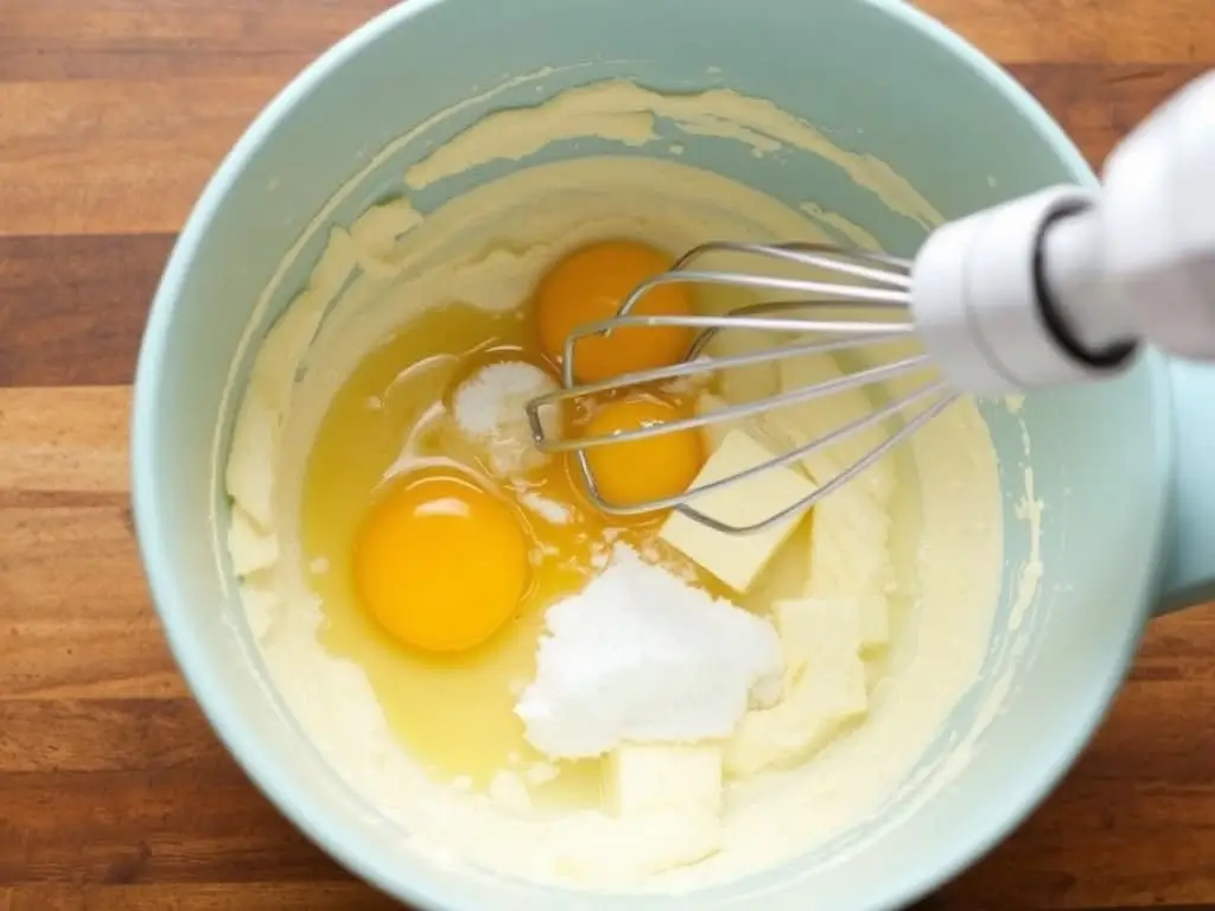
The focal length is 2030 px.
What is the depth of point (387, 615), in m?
0.490
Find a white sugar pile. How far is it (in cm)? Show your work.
Location: (644, 663)
Opposite edges: (522, 693), (777, 639)
Size in pixels = sqrt((777 - 522)**2 + (693 - 639)**2) = 261 px
True size ~ 6.3 cm
Depth = focal length * true size / size in pixels = 2030 * 6.3 / 261 = 49.0 cm
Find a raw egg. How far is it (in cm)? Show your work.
Location: (441, 562)
Opposite edges: (405, 477), (475, 645)
Size in pixels = sqrt((475 - 405)**2 + (645 - 477)**2) = 182 px
True size ~ 4.4 cm
Depth = focal length * true size / size in pixels = 2030 * 4.4 / 182 = 49.1 cm
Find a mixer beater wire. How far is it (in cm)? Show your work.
Location: (768, 320)
Opposite edges: (532, 431), (907, 320)
Size in pixels = sqrt((907 - 532)**2 + (431 - 320)**2) = 391 px
True size ~ 8.2 cm
Depth = focal length * true size / size in pixels = 2030 * 8.2 / 391 = 42.6 cm
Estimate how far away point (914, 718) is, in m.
0.472
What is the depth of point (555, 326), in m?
0.510
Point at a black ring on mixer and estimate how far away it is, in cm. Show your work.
Location: (1051, 305)
Opposite edges: (1039, 225), (1099, 369)
Size in pixels = sqrt((1099 - 1039)**2 + (369 - 225)**2) = 156 px
True size ~ 2.7 cm
Depth = focal length * true size / size in pixels = 2030 * 2.7 / 156 = 35.1 cm
